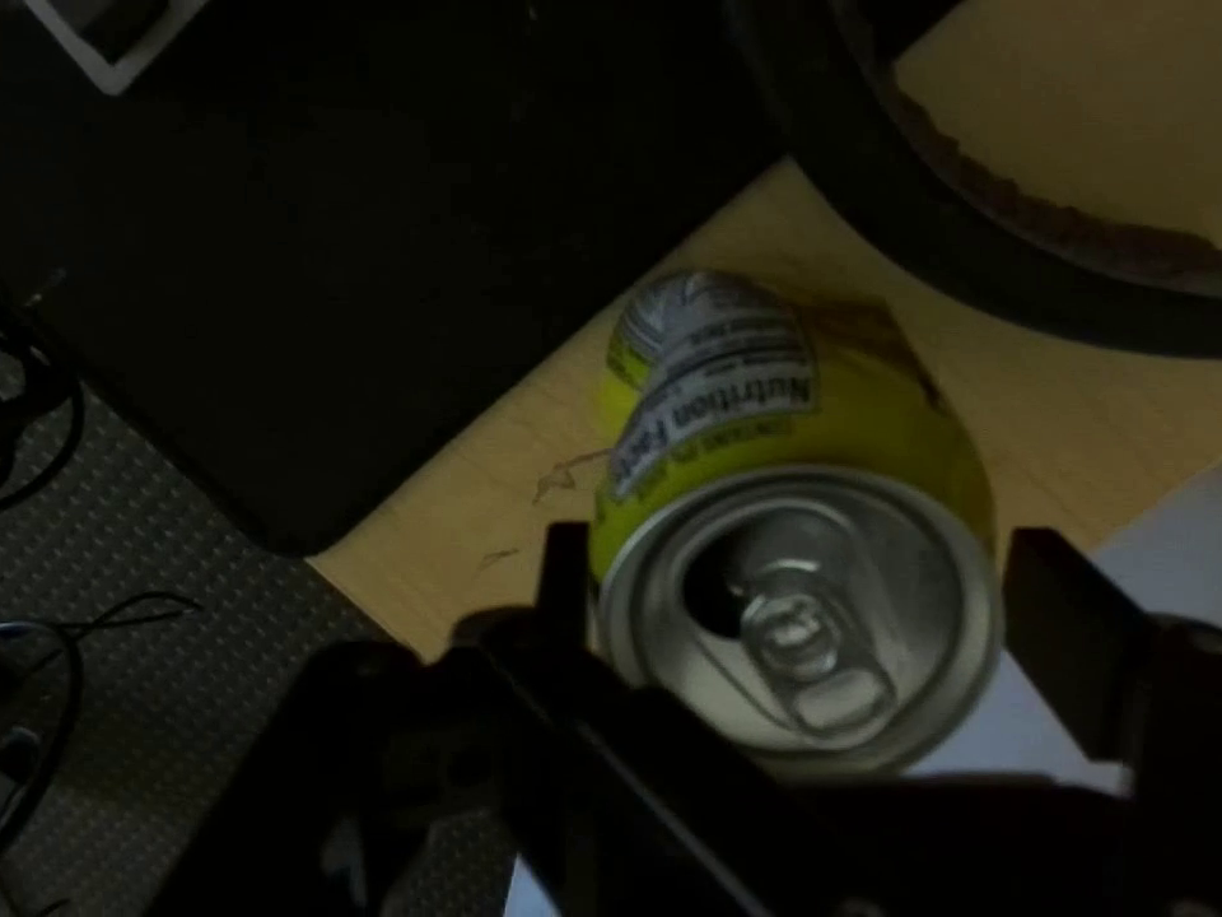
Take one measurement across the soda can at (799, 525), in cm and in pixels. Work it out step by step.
Real size ~ 6.1 cm
Edges: (593, 509), (994, 541)
Size in the image = sqrt((994 - 593)**2 + (541 - 509)**2) = 402 px
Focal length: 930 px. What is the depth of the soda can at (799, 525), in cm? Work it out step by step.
Distance = focal length * real size / size in the image = 930 * 6.1 / 402 = 14.1 cm
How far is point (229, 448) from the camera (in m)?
0.251
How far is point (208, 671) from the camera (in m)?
1.207
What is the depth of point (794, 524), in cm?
13.6
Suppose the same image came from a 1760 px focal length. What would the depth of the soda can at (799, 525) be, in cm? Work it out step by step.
Distance = focal length * real size / size in the image = 1760 * 6.1 / 402 = 26.7 cm
